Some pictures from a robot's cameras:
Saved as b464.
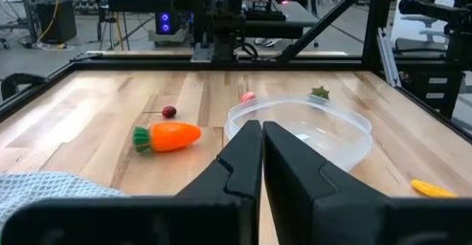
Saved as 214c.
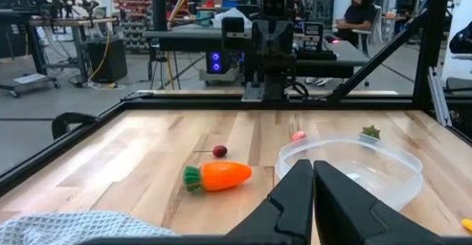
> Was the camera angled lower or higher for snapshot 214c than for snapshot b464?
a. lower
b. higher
b
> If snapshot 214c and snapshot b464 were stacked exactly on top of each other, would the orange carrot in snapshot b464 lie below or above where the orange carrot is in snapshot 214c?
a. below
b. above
b
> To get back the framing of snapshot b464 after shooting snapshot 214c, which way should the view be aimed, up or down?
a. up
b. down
b
